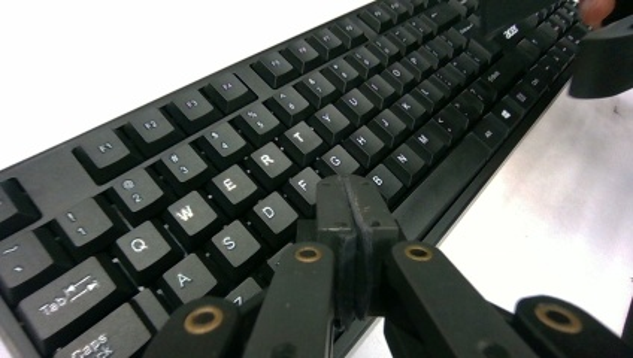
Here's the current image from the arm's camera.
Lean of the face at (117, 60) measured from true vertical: 90°
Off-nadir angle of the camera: 32°
